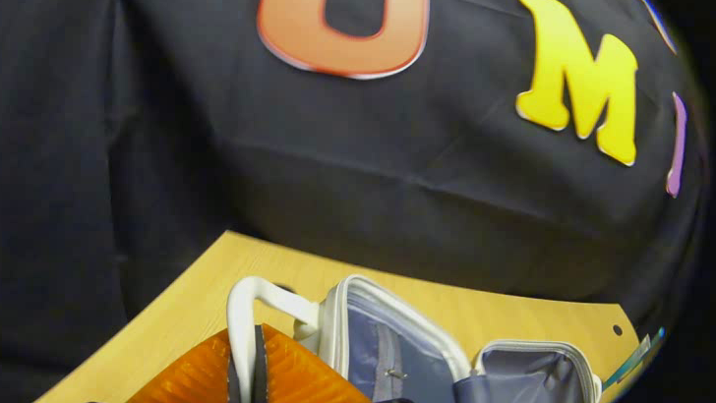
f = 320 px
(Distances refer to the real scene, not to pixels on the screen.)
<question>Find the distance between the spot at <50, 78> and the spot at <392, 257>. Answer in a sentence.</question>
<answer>It comes to 64.8 cm.</answer>
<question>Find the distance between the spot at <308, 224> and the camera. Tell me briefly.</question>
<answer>51.1 cm.</answer>
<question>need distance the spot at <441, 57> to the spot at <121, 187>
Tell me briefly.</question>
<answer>Just about 57.3 cm.</answer>
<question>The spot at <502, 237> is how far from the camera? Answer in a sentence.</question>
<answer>It's roughly 53.8 cm from the lens.</answer>
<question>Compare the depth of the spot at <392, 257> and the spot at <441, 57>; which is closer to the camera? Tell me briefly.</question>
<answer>Looks like the spot at <441, 57>.</answer>
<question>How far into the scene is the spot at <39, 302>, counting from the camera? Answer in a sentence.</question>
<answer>I'd say 30.4 cm.</answer>
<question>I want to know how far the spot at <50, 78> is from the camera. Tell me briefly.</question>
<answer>Close to 24.7 cm.</answer>
